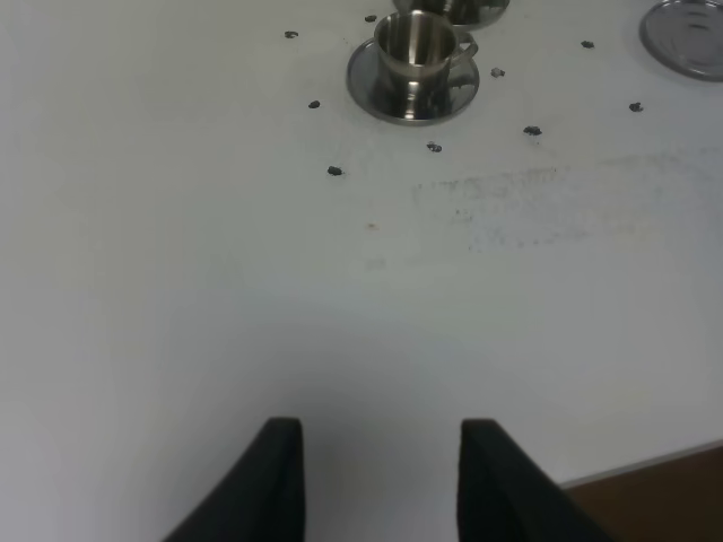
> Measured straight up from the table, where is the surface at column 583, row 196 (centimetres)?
0.0 cm
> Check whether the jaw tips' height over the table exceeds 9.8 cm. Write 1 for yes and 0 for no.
1
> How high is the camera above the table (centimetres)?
32.4 cm
